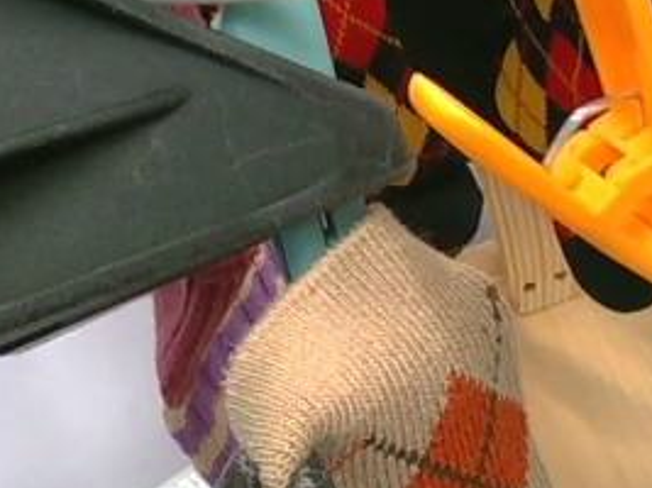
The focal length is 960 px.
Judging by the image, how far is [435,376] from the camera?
5.99 inches

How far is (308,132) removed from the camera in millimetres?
146

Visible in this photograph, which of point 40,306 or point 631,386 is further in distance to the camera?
point 631,386

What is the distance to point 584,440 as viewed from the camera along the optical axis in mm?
563

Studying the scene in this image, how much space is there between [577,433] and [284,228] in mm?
466

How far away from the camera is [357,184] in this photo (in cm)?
14.8

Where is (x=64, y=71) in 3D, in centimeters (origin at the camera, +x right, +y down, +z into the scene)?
(-3.7, -2.4, 13.9)

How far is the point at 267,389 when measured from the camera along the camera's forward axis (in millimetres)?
139

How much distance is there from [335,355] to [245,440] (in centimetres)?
1.9

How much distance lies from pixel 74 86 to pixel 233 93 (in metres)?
0.02

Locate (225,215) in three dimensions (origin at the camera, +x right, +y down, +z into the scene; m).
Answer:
(-0.015, -0.004, 0.142)

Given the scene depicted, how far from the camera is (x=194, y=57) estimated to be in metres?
0.14

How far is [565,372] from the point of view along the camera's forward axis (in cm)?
61.0

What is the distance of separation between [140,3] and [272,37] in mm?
22

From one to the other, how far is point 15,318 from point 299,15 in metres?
0.06

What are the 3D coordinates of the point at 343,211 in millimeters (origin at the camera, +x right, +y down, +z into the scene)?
(3, -5, 152)

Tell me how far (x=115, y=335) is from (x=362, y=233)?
1.700 ft

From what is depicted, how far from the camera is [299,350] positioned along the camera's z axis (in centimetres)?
14.2

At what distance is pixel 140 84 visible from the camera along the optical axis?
141mm
